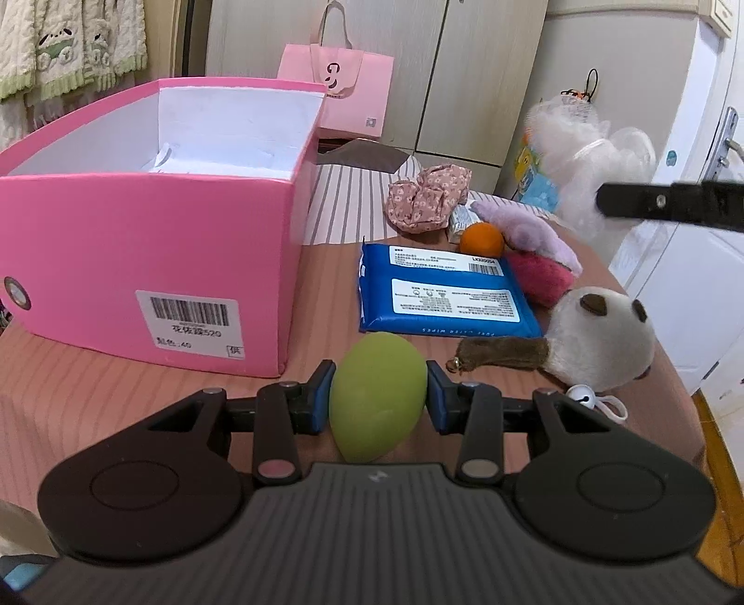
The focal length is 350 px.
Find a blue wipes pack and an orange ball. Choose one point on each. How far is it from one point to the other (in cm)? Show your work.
Blue wipes pack: at (412, 291), depth ≈ 23.0 cm
Orange ball: at (481, 238), depth ≈ 27.6 cm
Difference across the image ≈ 7.6 cm
Depth difference = 27.6 - 23.0 = 4.6 cm
Straight-line distance = √(difference across the image² + depth difference²) = √(7.6² + 4.6²) = 8.9 cm
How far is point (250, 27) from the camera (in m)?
0.747
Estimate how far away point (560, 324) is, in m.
0.201
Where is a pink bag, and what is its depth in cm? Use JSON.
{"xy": [355, 78], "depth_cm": 82.0}
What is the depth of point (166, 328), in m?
0.140
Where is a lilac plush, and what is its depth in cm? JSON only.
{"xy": [525, 231], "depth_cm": 25.9}
